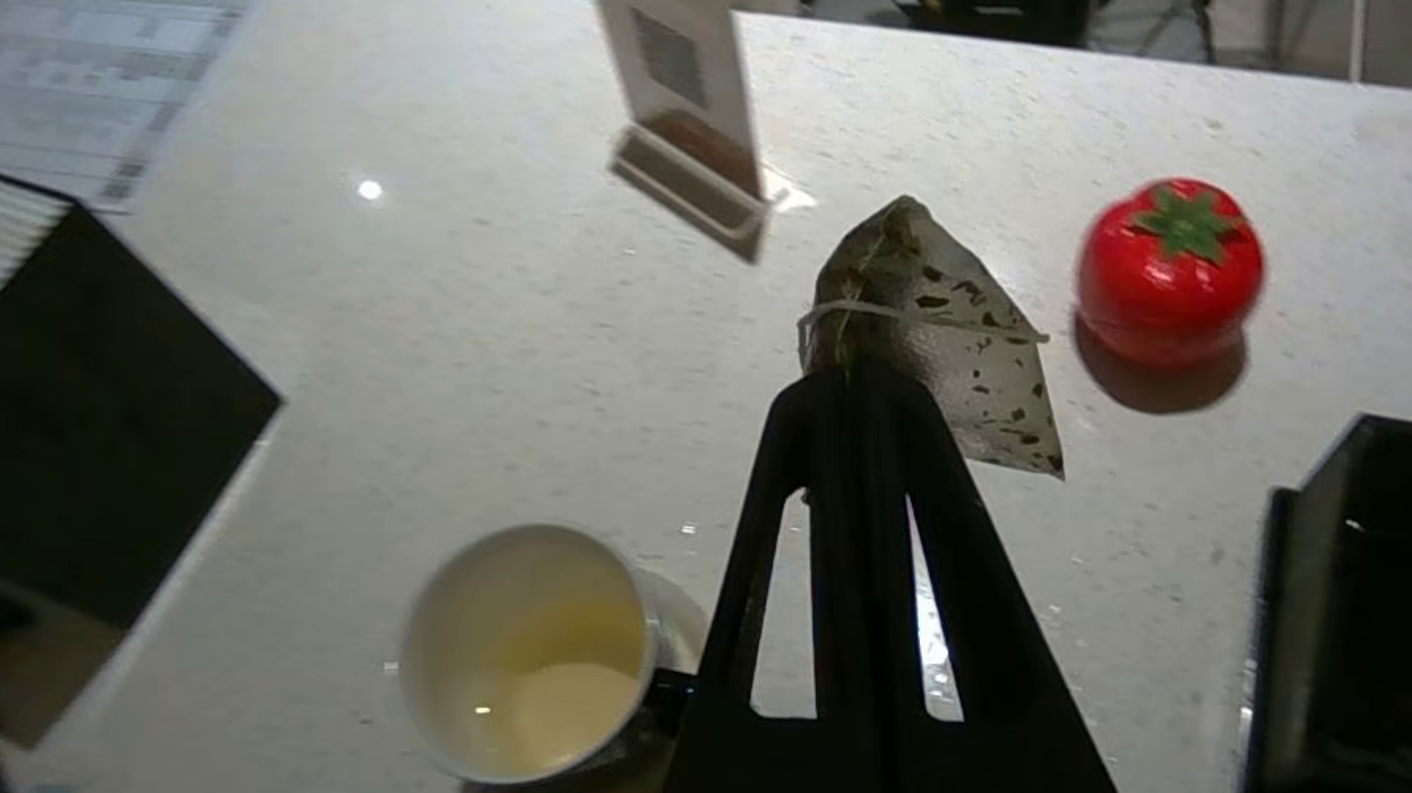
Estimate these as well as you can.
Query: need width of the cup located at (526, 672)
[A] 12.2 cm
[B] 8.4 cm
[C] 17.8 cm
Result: B
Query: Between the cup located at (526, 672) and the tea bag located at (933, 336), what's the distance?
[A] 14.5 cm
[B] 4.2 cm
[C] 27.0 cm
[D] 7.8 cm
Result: C
